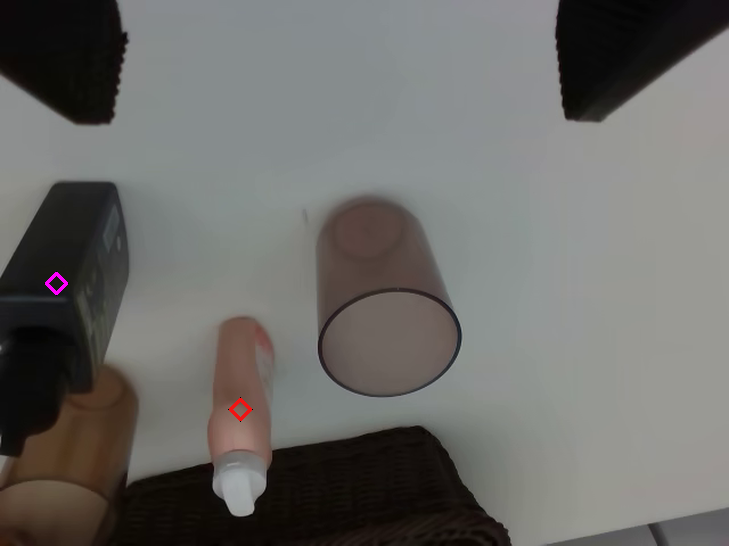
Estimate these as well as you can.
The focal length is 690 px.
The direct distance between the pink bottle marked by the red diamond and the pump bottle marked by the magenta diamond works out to 4.9 inches.
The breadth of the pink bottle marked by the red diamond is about 1.3 inches.
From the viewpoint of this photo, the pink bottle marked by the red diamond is 15.1 inches away.
